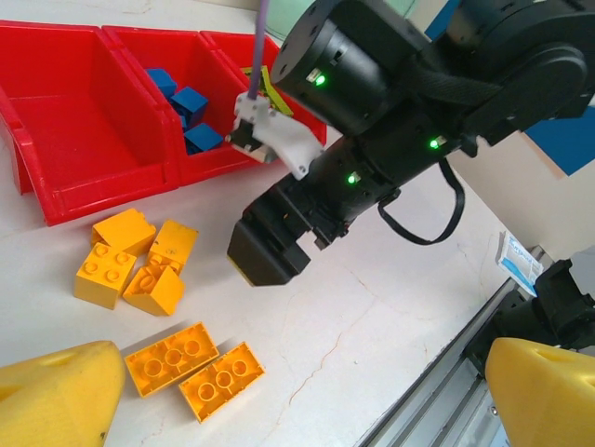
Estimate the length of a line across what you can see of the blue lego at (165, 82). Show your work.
Actual size ≈ 3.5 cm
Opposite edges: (155, 69), (173, 93)
Apparent size = √((173 - 155)² + (93 - 69)²) = 30 px
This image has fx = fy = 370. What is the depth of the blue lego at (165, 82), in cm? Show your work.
Distance = focal length · actual size / apparent size = 370 · 3.5 / 30 = 43.2 cm
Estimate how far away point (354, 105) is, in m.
0.203
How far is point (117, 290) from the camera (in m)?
0.267
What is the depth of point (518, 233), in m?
0.769
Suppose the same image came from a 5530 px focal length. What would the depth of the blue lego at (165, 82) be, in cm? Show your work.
Distance = focal length · actual size / apparent size = 5530 · 3.5 / 30 = 645.2 cm
